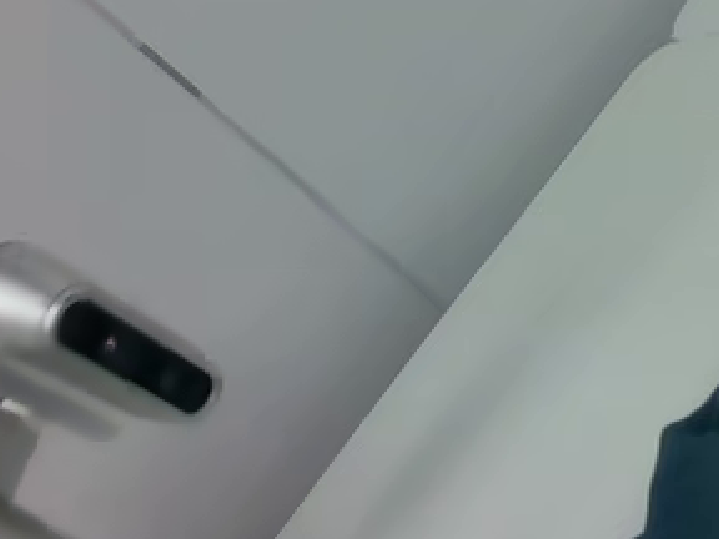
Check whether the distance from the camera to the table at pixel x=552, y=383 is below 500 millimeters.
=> No.
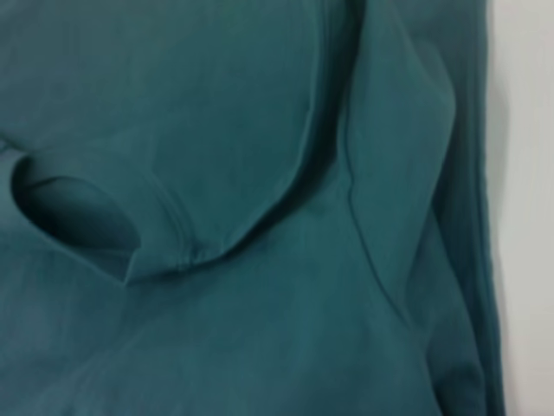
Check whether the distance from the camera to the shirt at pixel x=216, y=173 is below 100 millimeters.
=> No.
